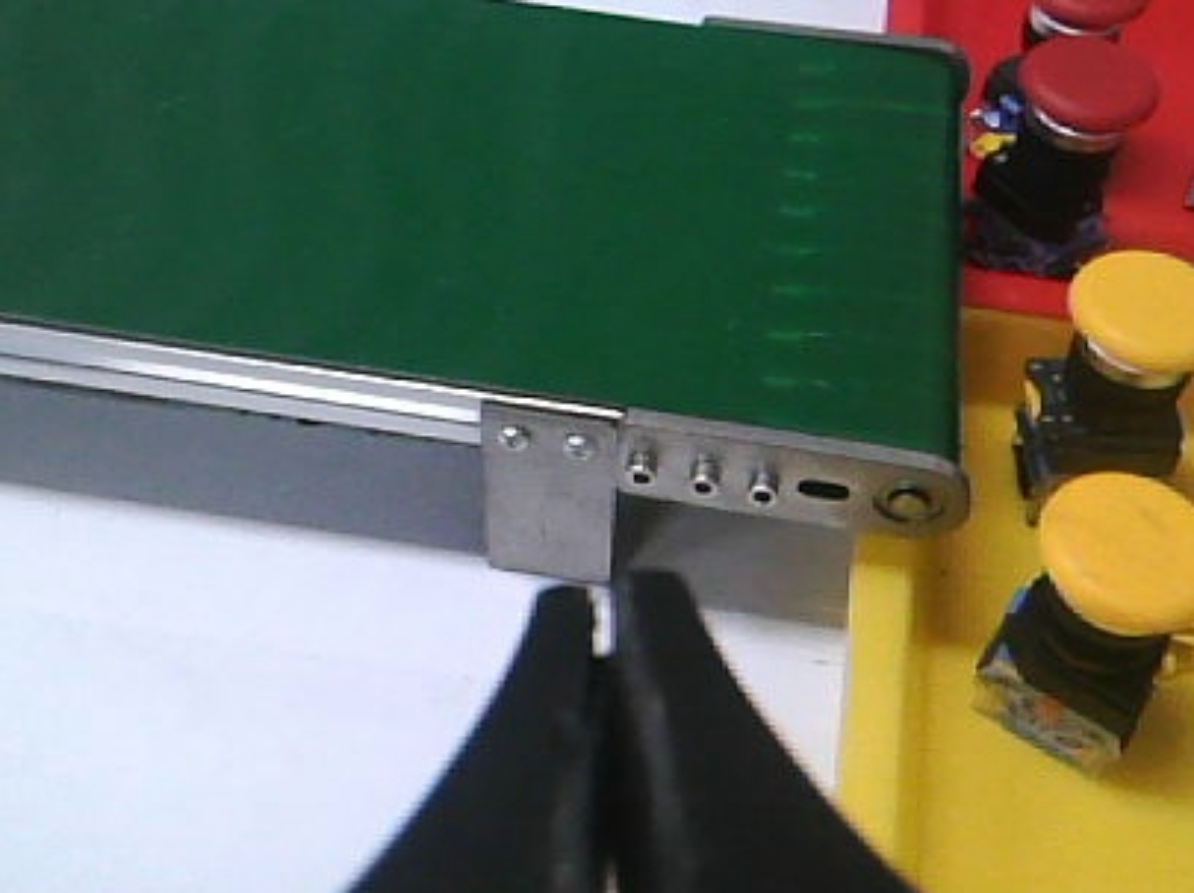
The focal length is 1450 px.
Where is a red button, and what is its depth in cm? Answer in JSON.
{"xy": [1086, 81], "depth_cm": 40.6}
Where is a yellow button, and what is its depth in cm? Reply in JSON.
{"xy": [1130, 552], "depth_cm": 30.5}
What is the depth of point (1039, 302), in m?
0.412
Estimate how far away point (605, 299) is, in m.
0.359
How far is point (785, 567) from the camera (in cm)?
39.0
